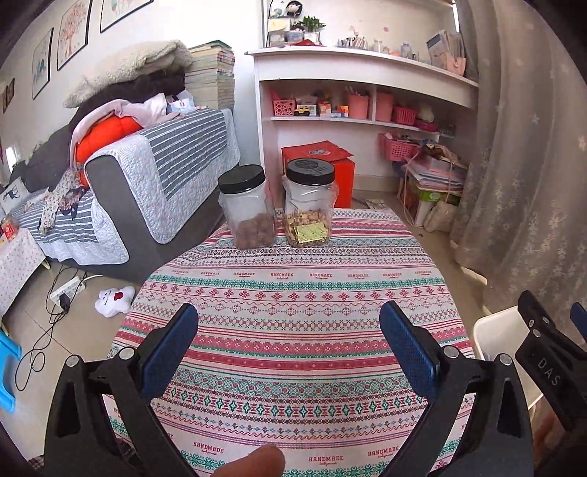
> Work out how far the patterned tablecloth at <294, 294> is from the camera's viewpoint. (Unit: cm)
approx. 38.3 cm
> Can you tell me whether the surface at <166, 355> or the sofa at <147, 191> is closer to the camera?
the surface at <166, 355>
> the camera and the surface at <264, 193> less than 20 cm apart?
no
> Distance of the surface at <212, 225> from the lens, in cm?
approx. 93.1 cm
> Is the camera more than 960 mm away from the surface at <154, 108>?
no
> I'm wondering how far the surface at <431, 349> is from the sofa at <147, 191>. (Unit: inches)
approx. 24.4 in
